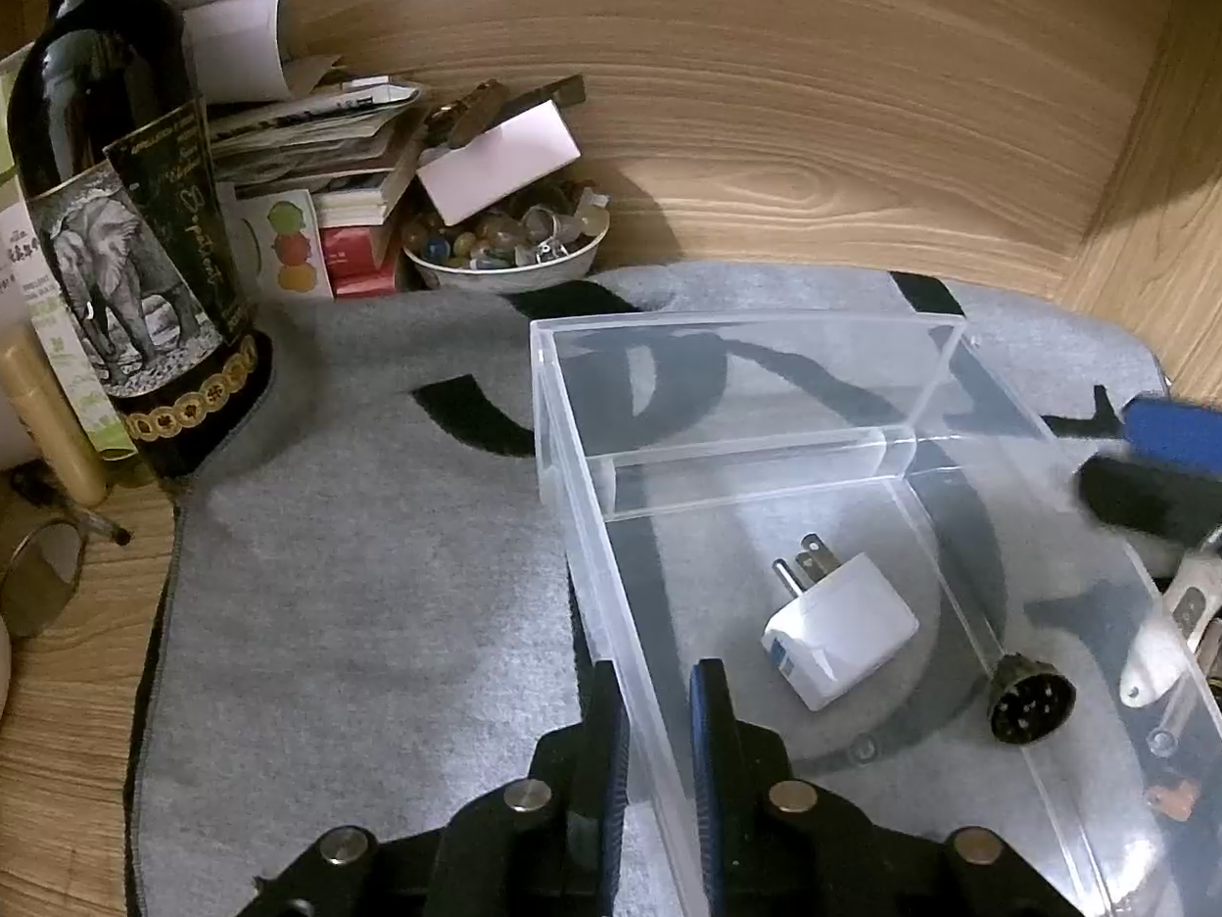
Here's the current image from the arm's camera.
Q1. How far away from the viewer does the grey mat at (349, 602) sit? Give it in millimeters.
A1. 182 millimeters

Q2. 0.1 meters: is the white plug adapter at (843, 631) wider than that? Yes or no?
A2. no

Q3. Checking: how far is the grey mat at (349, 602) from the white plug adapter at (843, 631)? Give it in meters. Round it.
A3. 0.16 meters

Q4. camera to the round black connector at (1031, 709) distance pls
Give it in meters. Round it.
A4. 0.17 meters

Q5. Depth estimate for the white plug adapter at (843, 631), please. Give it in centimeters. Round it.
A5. 16 centimeters

